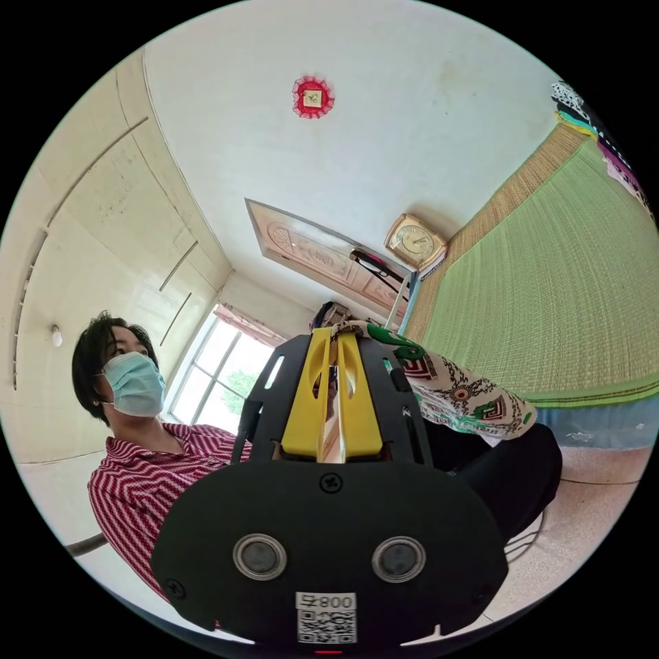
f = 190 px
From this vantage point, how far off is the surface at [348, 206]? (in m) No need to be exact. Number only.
1.4
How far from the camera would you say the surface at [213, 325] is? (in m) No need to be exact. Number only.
4.0
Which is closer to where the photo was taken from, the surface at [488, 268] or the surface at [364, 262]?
surface at [488, 268]
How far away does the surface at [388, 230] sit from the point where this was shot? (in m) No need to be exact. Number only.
1.4
